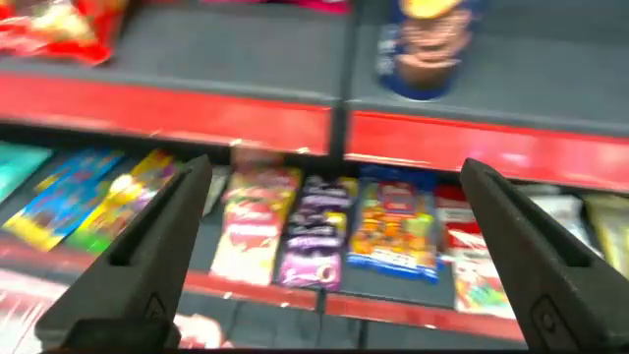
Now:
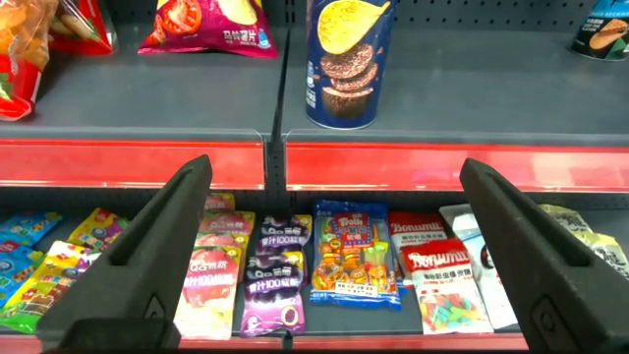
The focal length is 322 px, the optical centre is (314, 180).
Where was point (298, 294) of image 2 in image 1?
[336, 254]
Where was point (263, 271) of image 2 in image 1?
[305, 228]
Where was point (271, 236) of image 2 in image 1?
[315, 195]
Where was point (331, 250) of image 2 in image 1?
[373, 216]
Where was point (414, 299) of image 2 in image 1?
[450, 275]
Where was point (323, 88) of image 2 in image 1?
[402, 55]
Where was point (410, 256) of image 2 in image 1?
[452, 232]
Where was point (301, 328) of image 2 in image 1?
[336, 286]
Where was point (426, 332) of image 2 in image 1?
[459, 309]
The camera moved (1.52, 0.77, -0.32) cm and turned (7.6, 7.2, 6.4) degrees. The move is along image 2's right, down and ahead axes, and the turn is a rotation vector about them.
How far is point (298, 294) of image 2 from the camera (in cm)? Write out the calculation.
Same point in image 1: (336, 254)
Lens distortion: small
Without the rotation = (336, 254) rotated by (-7.6, -7.2, -6.4) degrees = (306, 300)
Disparity in x = 306 - 298 = 8 px, too small to triangulate
Depth by eye ≈ 59.3 cm
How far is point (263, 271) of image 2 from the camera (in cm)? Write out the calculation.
Same point in image 1: (305, 228)
Lens distortion: small
Without the rotation = (305, 228) rotated by (-7.6, -7.2, -6.4) degrees = (271, 277)
Disparity in x = 271 - 263 = 8 px, too small to triangulate
Depth by eye ≈ 63.3 cm
